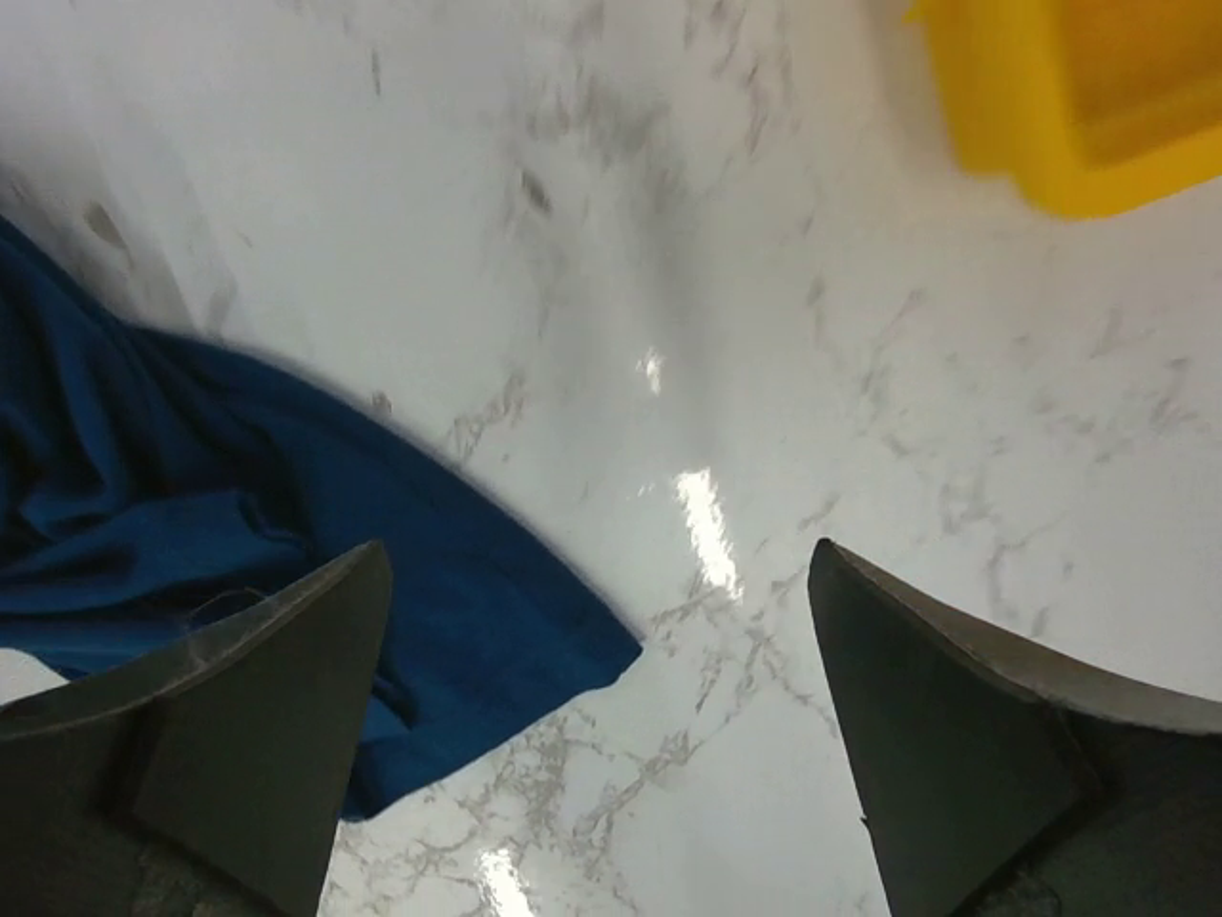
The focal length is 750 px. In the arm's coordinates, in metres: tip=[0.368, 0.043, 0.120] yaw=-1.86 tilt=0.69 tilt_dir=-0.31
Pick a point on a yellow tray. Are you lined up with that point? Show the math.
Yellow tray: at (1028, 113)
Spot straight below the gripper: (593, 472)
Error right in the image ≈ 0.098 m
Error up in the image ≈ 0.095 m
Image right, in the arm's axes = (cos(yaw), sin(yaw)) = (cos(-1.86), sin(-1.86)) = (-0.285, -0.958)
Image up, in the arm's axes = (-sin(yaw), cos(yaw)) = (0.958, -0.285)
Move = error right * image right + error up * image up = 0.098 * (-0.285, -0.958) + 0.095 * (0.958, -0.285) = (0.063, -0.121) m
Goal = tip + move = (0.368, 0.043) + (0.063, -0.121) = (0.431, -0.078) m
Length of the move = sqrt(0.063^2 + (-0.121)^2) = 0.136 m
Lined up (within 0.02 m)? 0.136 >= 0.02, so no
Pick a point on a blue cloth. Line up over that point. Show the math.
Blue cloth: at (176, 472)
Spot straight below the gripper: (593, 472)
Error right in the image ≈ -0.123 m
Error up in the image ≈ 0.005 m
Image right, in the arm's axes = (cos(yaw), sin(yaw)) = (cos(-1.86), sin(-1.86)) = (-0.285, -0.958)
Image up, in the arm's axes = (-sin(yaw), cos(yaw)) = (0.958, -0.285)
Move = error right * image right + error up * image up = -0.123 * (-0.285, -0.958) + 0.005 * (0.958, -0.285) = (0.040, 0.116) m
Goal = tip + move = (0.368, 0.043) + (0.040, 0.116) = (0.408, 0.159) m
Length of the move = sqrt(0.040^2 + 0.116^2) = 0.123 m
Lined up already (within 0.02 m)? 0.123 >= 0.02, so no
